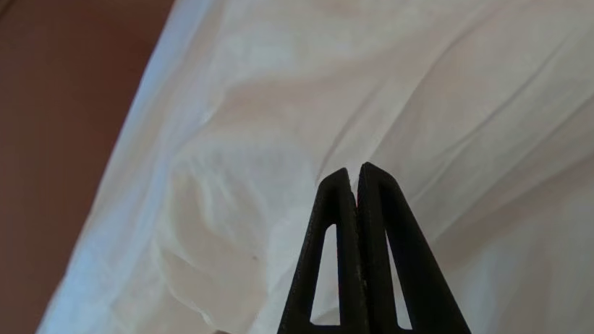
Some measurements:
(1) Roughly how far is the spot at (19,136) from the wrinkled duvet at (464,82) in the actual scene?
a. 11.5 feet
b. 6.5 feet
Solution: b
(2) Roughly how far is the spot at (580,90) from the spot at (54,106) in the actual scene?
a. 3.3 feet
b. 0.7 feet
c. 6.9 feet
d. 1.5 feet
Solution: c
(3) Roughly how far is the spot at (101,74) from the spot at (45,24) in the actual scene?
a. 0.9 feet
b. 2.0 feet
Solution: a
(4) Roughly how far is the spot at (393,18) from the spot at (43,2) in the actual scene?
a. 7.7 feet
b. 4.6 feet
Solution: a
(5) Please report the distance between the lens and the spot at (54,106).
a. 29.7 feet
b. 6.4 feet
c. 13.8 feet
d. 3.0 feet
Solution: b
